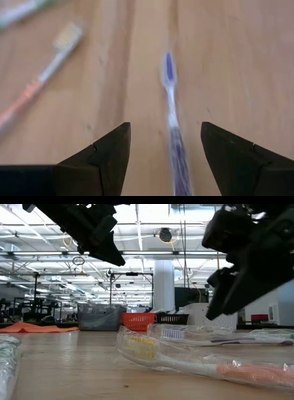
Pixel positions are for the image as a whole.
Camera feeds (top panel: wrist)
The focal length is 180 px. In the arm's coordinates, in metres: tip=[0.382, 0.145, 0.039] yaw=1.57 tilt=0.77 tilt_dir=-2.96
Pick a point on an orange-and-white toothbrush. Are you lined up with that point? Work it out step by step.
Orange-and-white toothbrush: at (25, 94)
Going straight down, the gripper lands at: (169, 139)
Gap right in the image ≈ -0.143 m
Gap up in the image ≈ 0.046 m
Image right, in the arm's axes = (cos(yaw), sin(yaw)) = (cos(1.57), sin(1.57)) = (0.001, 1.000)
Image up, in the arm's axes = (-sin(yaw), cos(yaw)) = (-1.000, 0.001)
Move = gap right × image right + gap up × image up = -0.143 × (0.001, 1.000) + 0.046 × (-1.000, 0.001) = (-0.046, -0.143) m
New position = tip + move = (0.382, 0.145) + (-0.046, -0.143) = (0.336, 0.002) m
Distance to move = √((-0.046)² + (-0.143)²) = 0.150 m
Lined up (within 0.02 m)? 0.150 ≥ 0.02, so no
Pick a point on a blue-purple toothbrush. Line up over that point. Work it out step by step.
Blue-purple toothbrush: at (170, 103)
Going straight down, the gripper lands at: (169, 139)
Gap right in the image ≈ 0.002 m
Gap up in the image ≈ 0.031 m
Image right, in the arm's axes = (cos(yaw), sin(yaw)) = (cos(1.57), sin(1.57)) = (0.001, 1.000)
Image up, in the arm's axes = (-sin(yaw), cos(yaw)) = (-1.000, 0.001)
Move = gap right × image right + gap up × image up = 0.002 × (0.001, 1.000) + 0.031 × (-1.000, 0.001) = (-0.031, 0.002) m
New position = tip + move = (0.382, 0.145) + (-0.031, 0.002) = (0.351, 0.147) m
Distance to move = √((-0.031)² + 0.002²) = 0.031 m
Lined up already (within 0.02 m)? 0.031 ≥ 0.02, so no
